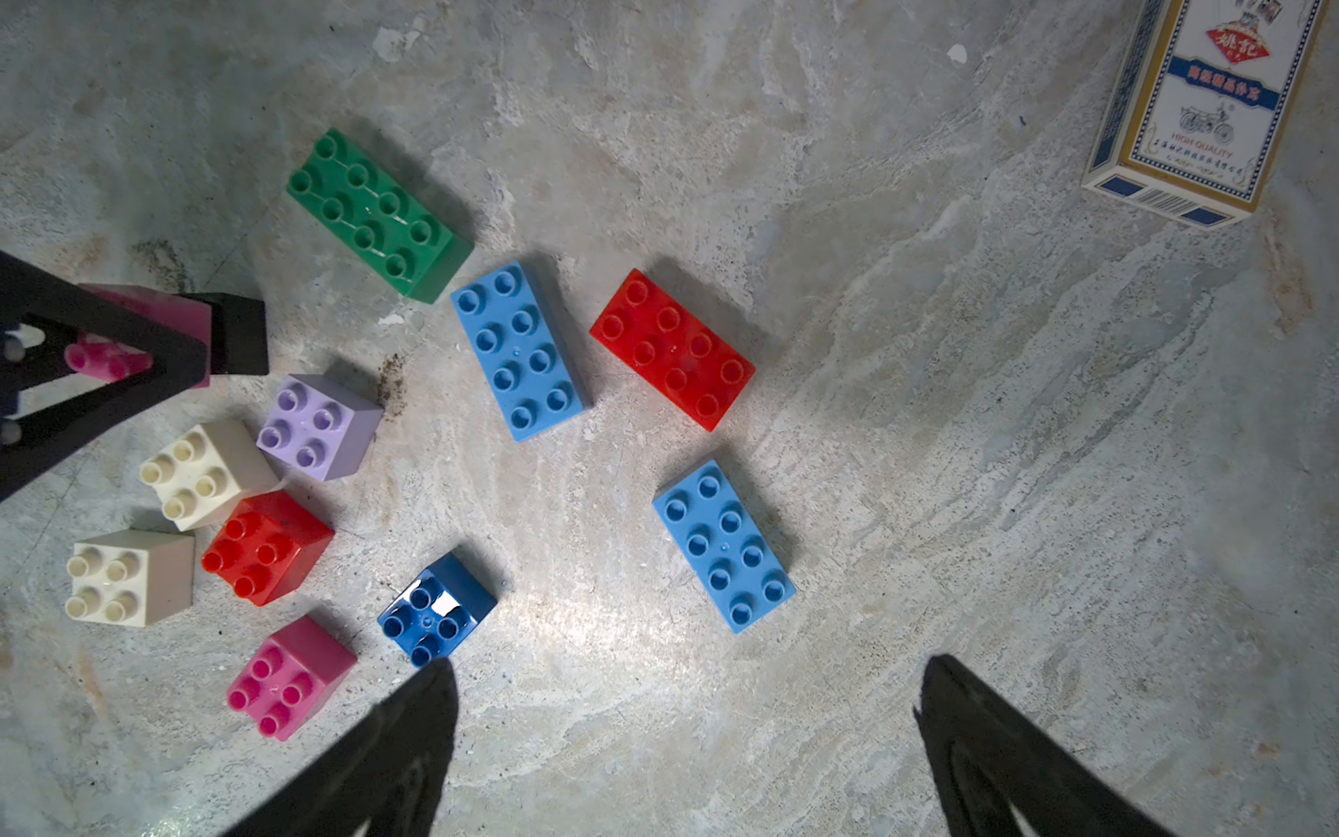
Quick check: width of the green brick at <341, 184>?
(A) 1.2 cm
(B) 3.0 cm
(C) 1.9 cm
(D) 4.7 cm
(B) 3.0 cm
I want to know how far the green brick at <341, 184> is from the camera.
(A) 9.7 cm
(B) 18.8 cm
(B) 18.8 cm
